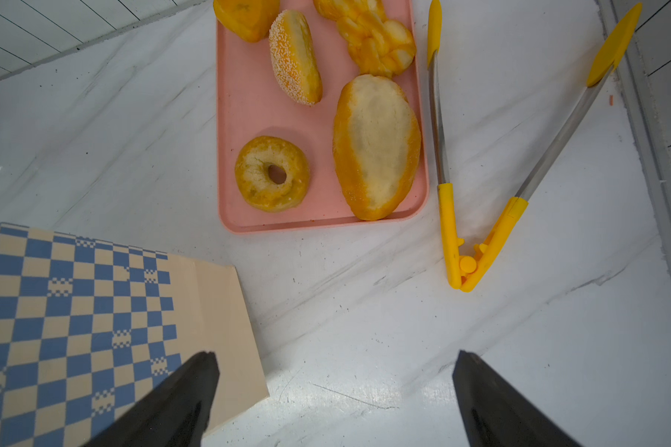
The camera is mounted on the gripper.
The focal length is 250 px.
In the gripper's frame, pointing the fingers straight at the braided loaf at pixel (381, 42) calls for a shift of 2.0 inches right and 5.3 inches up.
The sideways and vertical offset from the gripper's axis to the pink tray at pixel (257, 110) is 4.4 inches left and 2.5 inches up.
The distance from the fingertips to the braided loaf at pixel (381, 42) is 12.6 inches.
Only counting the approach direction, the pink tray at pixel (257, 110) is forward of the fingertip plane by 12.2 inches.
